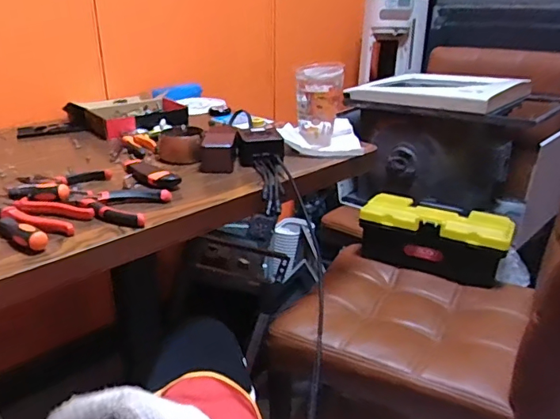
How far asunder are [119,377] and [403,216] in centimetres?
69.1

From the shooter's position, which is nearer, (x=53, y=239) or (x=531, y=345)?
(x=53, y=239)

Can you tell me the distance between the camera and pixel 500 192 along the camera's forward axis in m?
1.334

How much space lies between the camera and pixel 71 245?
0.594 metres

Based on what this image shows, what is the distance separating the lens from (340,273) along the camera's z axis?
113.2 cm

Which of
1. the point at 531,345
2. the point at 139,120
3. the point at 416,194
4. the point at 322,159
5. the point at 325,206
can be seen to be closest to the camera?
the point at 531,345

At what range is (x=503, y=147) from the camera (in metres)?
1.220

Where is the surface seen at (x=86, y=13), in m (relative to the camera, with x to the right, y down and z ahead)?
(-0.442, -0.451, 1.115)

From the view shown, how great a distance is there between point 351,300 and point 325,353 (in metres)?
0.159

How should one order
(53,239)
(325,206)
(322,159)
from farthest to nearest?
(325,206), (322,159), (53,239)

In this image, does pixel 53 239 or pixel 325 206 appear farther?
pixel 325 206

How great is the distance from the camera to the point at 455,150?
1.197m

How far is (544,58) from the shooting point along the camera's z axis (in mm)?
1217

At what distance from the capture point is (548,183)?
133.4 cm

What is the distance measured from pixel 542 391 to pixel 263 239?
2.647ft

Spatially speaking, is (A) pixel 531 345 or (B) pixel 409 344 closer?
(A) pixel 531 345

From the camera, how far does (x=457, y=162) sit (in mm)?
1227

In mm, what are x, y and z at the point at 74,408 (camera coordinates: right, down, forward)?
(-128, 125, 302)

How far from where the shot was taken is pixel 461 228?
1029 mm

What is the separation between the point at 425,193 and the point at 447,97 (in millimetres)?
260

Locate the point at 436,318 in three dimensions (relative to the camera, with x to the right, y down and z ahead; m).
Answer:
(0.280, 0.197, 0.932)

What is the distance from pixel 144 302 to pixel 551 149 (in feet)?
3.379

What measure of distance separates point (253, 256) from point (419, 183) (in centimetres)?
45.5
